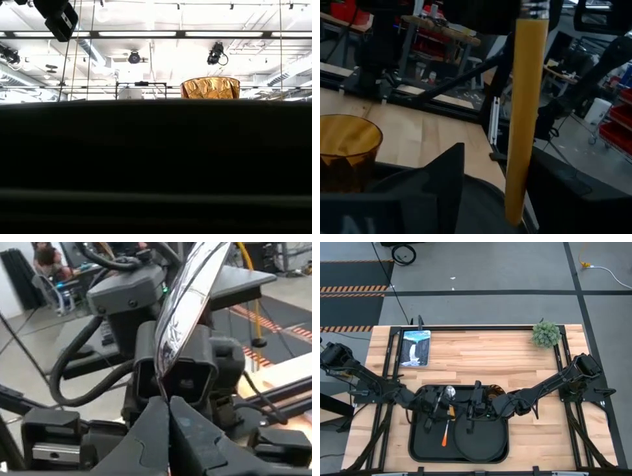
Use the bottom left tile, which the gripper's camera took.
[request] Please report the distance between the lens and pixel 9,291. A rough figure will do. Answer in a sentence.
[reply] The camera is 5.2 metres from pixel 9,291.
[request] Please report the distance between the lens and pixel 305,291. A rough figure will do. Answer in a sentence.
[reply] The camera is 3.6 metres from pixel 305,291.
[request] Please report the distance between the lens and pixel 54,267. A rough figure will do. Answer in a sentence.
[reply] The camera is 4.1 metres from pixel 54,267.
[request] Please report the distance between the lens and pixel 277,365. A rough figure will do. Answer in a sentence.
[reply] The camera is 0.7 metres from pixel 277,365.
[request] Please report the distance between the lens and pixel 14,310. A rough figure will do. Answer in a sentence.
[reply] The camera is 5.3 metres from pixel 14,310.
[request] Please report the distance between the lens and pixel 257,436. A rough figure will do. Answer in a sentence.
[reply] The camera is 0.2 metres from pixel 257,436.
[request] How far do you reckon pixel 305,291 is from pixel 257,436? A rough figure will do. Answer in a sentence.
[reply] The distance is about 3.9 metres.
